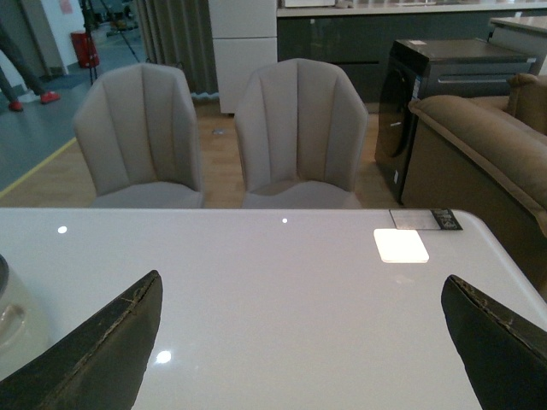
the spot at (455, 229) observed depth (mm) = 702
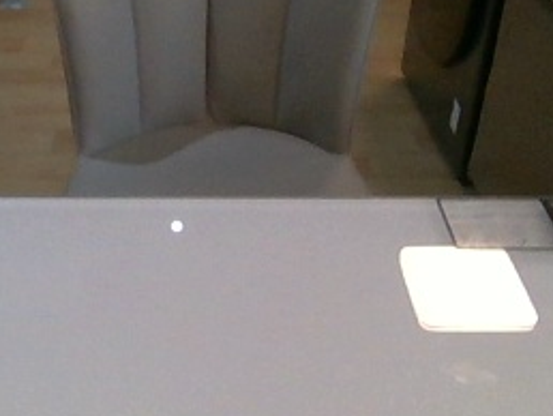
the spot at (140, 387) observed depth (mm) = 579
